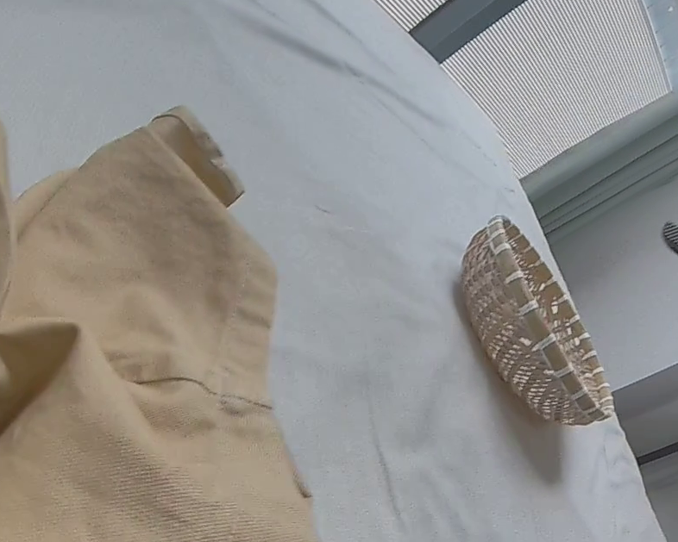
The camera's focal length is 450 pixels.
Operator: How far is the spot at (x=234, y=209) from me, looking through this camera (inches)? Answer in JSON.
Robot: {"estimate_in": 12.2}
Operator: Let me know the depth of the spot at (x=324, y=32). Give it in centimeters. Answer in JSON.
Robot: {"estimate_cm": 63.8}
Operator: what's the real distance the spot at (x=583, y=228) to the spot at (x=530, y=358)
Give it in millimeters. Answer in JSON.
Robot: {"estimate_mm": 1794}
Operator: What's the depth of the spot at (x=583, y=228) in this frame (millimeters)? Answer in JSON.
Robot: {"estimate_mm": 1895}
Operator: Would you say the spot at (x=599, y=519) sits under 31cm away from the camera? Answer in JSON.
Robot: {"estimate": false}
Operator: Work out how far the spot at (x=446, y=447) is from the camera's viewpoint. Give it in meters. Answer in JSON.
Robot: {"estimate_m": 0.329}
